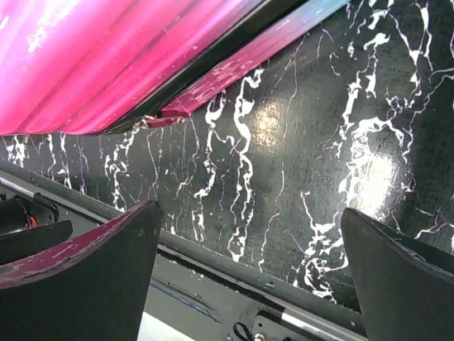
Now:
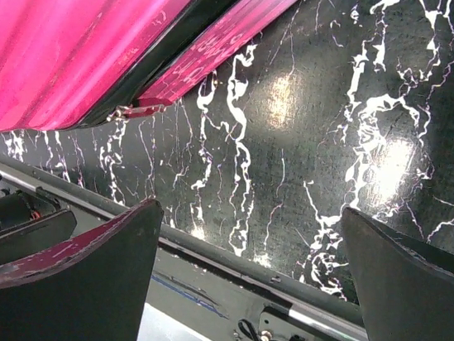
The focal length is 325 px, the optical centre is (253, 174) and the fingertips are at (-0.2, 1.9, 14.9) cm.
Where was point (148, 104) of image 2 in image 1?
[168, 116]
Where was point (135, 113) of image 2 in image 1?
[157, 122]
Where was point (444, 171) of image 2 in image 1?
[424, 185]
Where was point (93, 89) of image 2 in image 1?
[130, 100]
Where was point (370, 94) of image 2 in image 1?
[362, 117]
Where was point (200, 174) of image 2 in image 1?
[204, 183]
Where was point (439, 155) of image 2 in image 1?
[420, 171]
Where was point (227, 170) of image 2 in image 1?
[229, 180]
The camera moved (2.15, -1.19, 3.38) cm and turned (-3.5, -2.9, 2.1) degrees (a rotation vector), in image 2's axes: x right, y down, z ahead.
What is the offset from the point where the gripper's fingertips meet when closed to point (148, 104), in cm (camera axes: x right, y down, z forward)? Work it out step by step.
Match in image 1: (168, 116)
Lens distortion: small
With the camera's turn undone = (168, 116) rotated by (3.5, 2.9, -2.1) degrees = (182, 99)
Parallax in x = 182 - 148 = 34 px
Pixels from centre = 182 - 253 = -71 px
Depth = (focal length · move right - pixels from centre · move ahead) / parallax = (325 · 2.15 - (-71) · 3.38) / 34 = (698.75 - (-239.98)) / 34 = 938.73 / 34 = 27.6 cm
Right of the camera = (x - centre x) · depth / focal length = (148 - 253) · 27.6 / 325 = -8.9 cm
Down from the camera = (y - centre y) · depth / focal length = (104 - 174) · 27.6 / 325 = -5.9 cm
Offset = (right, down, depth) - fingertips = (-8.9, -5.9, 27.6) - (-0.2, 1.9, 14.9) = (-8.7, -7.8, 12.7) cm
Between the fingers? no
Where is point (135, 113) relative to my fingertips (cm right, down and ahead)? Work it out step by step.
Match in image 1: (157, 122)
Lens distortion: small
With the camera's turn undone = (157, 122) rotated by (3.5, 2.9, -2.1) degrees = (171, 106)
Parallax in x = 171 - 135 = 36 px
Pixels from centre = 171 - 253 = -82 px
Depth = (focal length · move right - pixels from centre · move ahead) / parallax = (325 · 2.15 - (-82) · 3.38) / 36 = (698.75 - (-277.16)) / 36 = 975.91 / 36 = 27.1 cm
Right of the camera = (x - centre x) · depth / focal length = (135 - 253) · 27.1 / 325 = -9.8 cm
Down from the camera = (y - centre y) · depth / focal length = (113 - 174) · 27.1 / 325 = -5.1 cm
Offset = (right, down, depth) - fingertips = (-9.8, -5.1, 27.1) - (-0.2, 1.9, 14.9) = (-9.6, -7.0, 12.2) cm
Between the fingers? no
